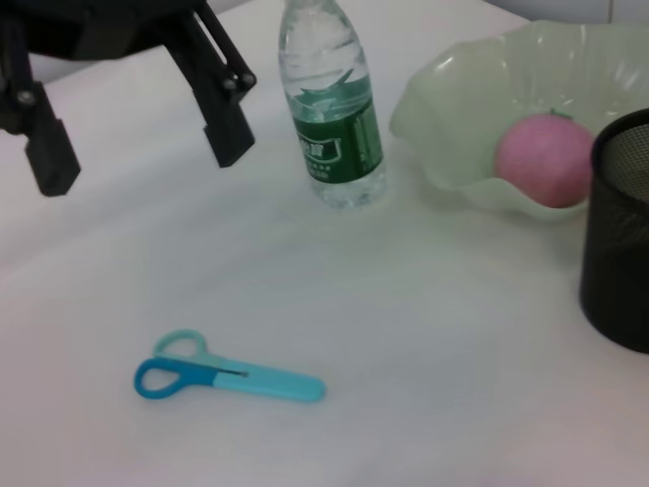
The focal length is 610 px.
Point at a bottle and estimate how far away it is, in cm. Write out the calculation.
Pixel: (322, 65)
Edges: (291, 109), (372, 93)
Size in the image = √((372 - 291)² + (109 - 93)²) = 83 px
Real size ≈ 5.6 cm
Distance = focal length · real size / size in the image = 610 · 5.6 / 83 = 41.2 cm
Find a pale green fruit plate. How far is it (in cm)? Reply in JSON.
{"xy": [582, 71], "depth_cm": 48.6}
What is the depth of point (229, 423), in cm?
35.4
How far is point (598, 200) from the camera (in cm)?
29.5
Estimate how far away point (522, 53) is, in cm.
50.0
